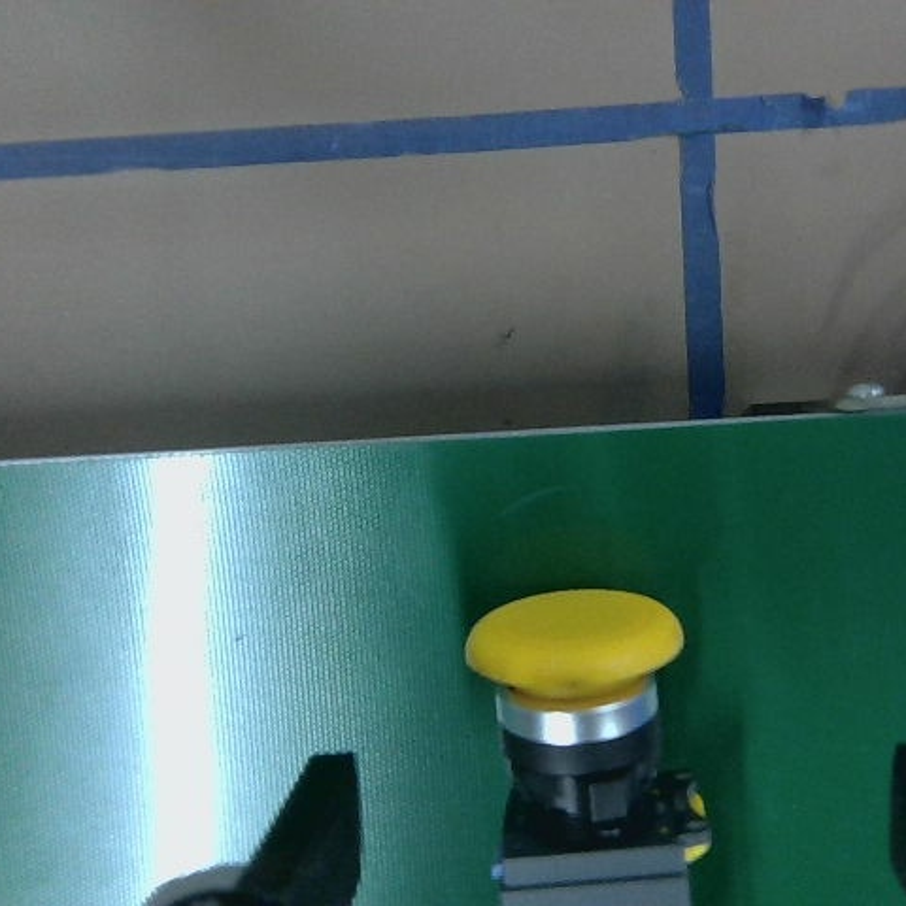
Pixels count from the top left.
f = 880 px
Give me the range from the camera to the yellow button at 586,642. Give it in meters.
Approximately 0.160 m

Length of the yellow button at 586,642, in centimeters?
Approximately 4.1 cm

